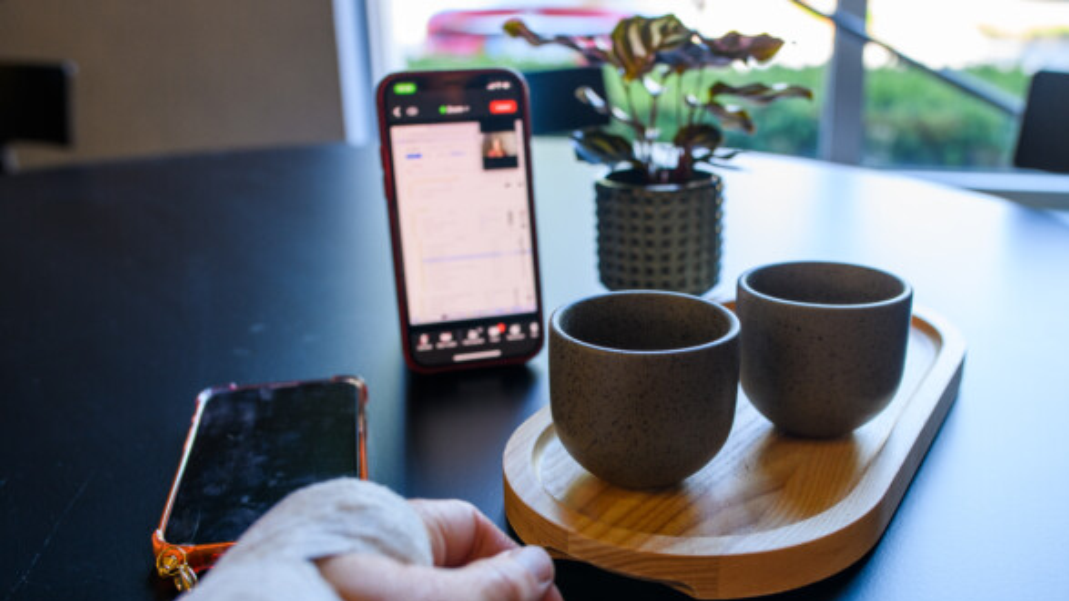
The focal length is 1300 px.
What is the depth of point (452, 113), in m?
0.699
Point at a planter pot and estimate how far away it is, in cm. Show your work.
Location: (660, 234)
Opposite edges: (598, 224), (720, 243)
Apparent size = √((720 - 598)² + (243 - 224)²) = 123 px
True size ≈ 7.2 cm
Depth = focal length × true size / apparent size = 1300 × 7.2 / 123 = 76.1 cm
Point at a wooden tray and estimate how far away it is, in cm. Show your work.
Location: (742, 494)
Opposite edges: (527, 541), (927, 447)
Apparent size = √((927 - 527)² + (541 - 447)²) = 411 px
True size ≈ 17.4 cm
Depth = focal length × true size / apparent size = 1300 × 17.4 / 411 = 55.0 cm
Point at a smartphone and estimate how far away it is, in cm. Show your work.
Location: (461, 215)
Opposite edges: (447, 73), (476, 365)
Apparent size = √((476 - 447)² + (365 - 73)²) = 293 px
True size ≈ 16.0 cm
Depth = focal length × true size / apparent size = 1300 × 16.0 / 293 = 71.0 cm
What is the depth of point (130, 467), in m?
0.603
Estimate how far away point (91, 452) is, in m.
0.616
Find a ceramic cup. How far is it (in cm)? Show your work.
Location: (643, 383)
Opposite edges: (629, 487), (654, 292)
Apparent size = √((654 - 629)² + (487 - 292)²) = 197 px
True size ≈ 8.1 cm
Depth = focal length × true size / apparent size = 1300 × 8.1 / 197 = 53.5 cm
